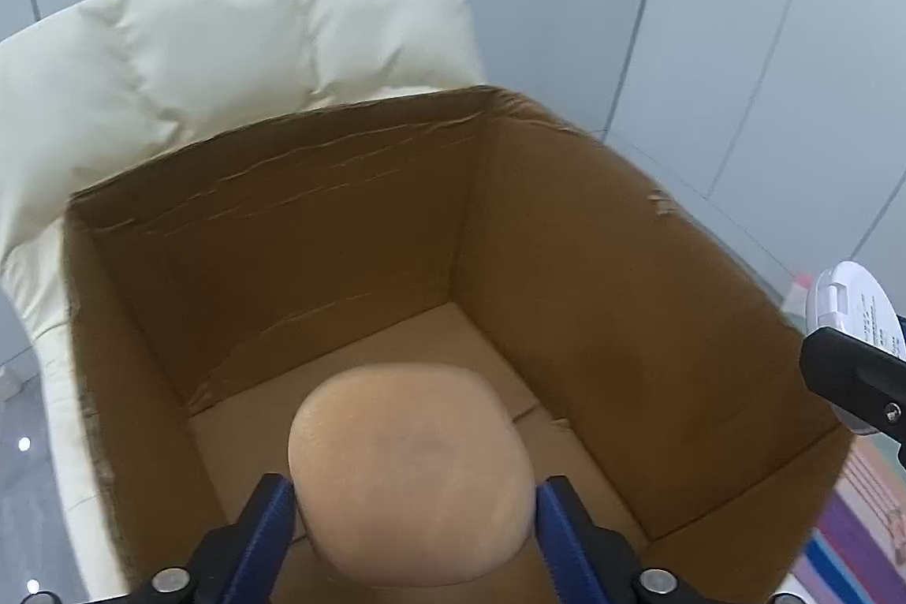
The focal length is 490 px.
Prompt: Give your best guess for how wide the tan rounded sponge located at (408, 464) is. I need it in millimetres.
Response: approximately 61 mm

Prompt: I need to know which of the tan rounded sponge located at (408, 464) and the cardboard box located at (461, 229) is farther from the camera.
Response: the cardboard box

